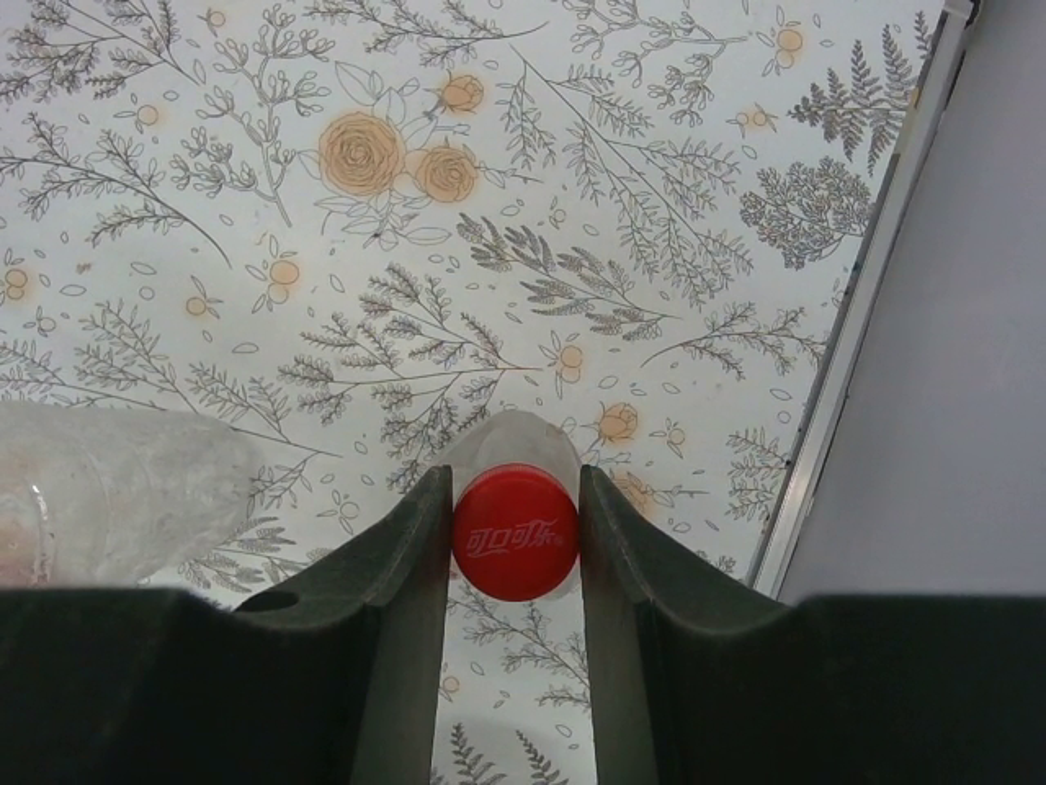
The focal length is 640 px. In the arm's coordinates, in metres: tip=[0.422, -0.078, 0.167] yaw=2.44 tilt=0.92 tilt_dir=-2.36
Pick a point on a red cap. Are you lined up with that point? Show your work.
Red cap: pixel (515, 533)
Where the gripper would land if it went straight down: (517, 482)
Offset right in the picture: about -0.001 m
Offset up in the picture: about -0.010 m
Picture right, in the arm's axes = (cos(yaw), sin(yaw)) = (cos(2.44), sin(2.44)) = (-0.764, 0.645)
Picture up, in the arm's axes = (-sin(yaw), cos(yaw)) = (-0.645, -0.764)
Move = offset right * picture right + offset up * picture up = -0.001 * (-0.764, 0.645) + (-0.010) * (-0.645, -0.764) = (0.007, 0.007) m
Target = tip + move = (0.422, -0.078) + (0.007, 0.007) = (0.429, -0.071) m
Distance to move = sqrt(0.007^2 + 0.007^2) = 0.010 m
Lined up (within 0.02 m)? 0.010 < 0.02, so yes
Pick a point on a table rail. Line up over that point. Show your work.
Table rail: pixel (850, 344)
Where the gripper would land if it went straight down: (517, 482)
Offset right in the picture: about 0.186 m
Offset up in the picture: about 0.055 m
Picture right, in the arm's axes = (cos(yaw), sin(yaw)) = (cos(2.44), sin(2.44)) = (-0.764, 0.645)
Picture up, in the arm's axes = (-sin(yaw), cos(yaw)) = (-0.645, -0.764)
Move = offset right * picture right + offset up * picture up = 0.186 * (-0.764, 0.645) + 0.055 * (-0.645, -0.764) = (-0.178, 0.078) m
Target = tip + move = (0.422, -0.078) + (-0.178, 0.078) = (0.244, 0.000) m
Distance to move = sqrt((-0.178)^2 + 0.078^2) = 0.194 m
Lined up to begin with (within 0.02 m)? 0.194 >= 0.02, so no
